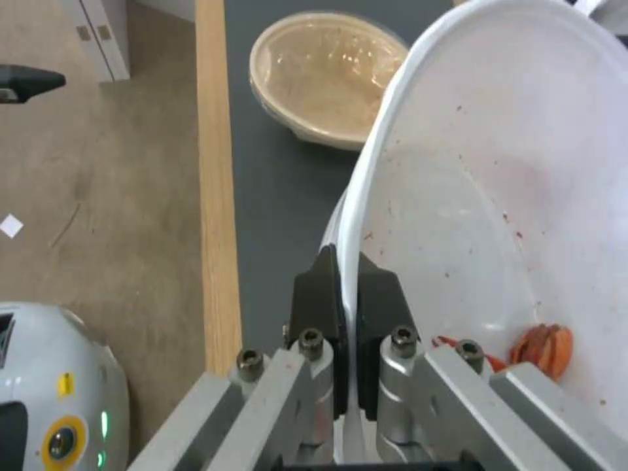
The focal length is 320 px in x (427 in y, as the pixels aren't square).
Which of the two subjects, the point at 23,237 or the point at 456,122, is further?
the point at 23,237

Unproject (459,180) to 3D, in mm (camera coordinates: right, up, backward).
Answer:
(94, 28, -206)

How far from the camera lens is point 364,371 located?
9.8cm

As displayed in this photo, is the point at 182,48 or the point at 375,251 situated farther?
the point at 182,48

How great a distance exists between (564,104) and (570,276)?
0.086 metres

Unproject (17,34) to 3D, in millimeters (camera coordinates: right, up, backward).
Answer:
(-1266, 647, -1331)

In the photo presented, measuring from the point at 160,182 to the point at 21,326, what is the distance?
562 millimetres

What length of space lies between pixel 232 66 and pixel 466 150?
1.145ft

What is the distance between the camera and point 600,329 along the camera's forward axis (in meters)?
0.202

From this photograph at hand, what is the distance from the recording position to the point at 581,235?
8.12 inches

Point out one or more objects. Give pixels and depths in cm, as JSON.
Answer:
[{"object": "beige paper bowl", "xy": [324, 72], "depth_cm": 42.5}, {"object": "big white plastic bowl", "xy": [485, 216], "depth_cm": 21.4}]

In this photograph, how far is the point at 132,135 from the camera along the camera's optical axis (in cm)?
125.6

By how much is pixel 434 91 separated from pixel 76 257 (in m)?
1.278

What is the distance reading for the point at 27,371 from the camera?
72.2 cm

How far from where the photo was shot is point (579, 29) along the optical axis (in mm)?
165

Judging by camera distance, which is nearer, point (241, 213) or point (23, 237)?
point (241, 213)

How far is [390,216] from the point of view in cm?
18.9

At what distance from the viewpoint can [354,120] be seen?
0.411m
